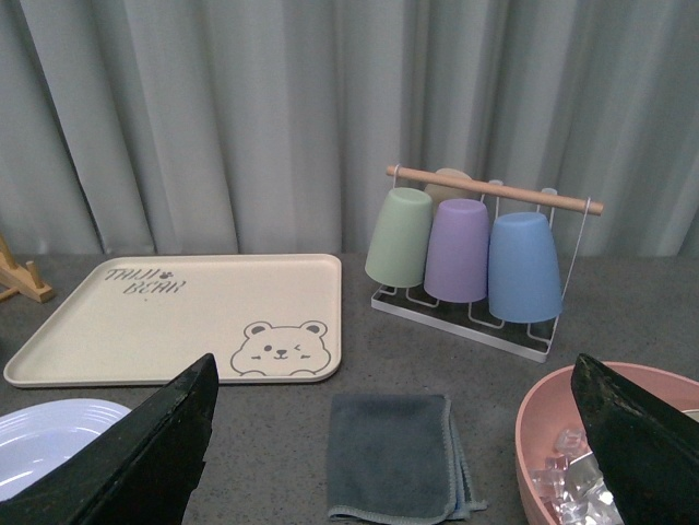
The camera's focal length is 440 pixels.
the grey cloth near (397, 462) distance to camera - 0.38 m.
hand lateral shift for the grey cloth - 0.03 m to the right.
Wrist-cam up/down from the gripper's centerline toward the grey cloth - Down.
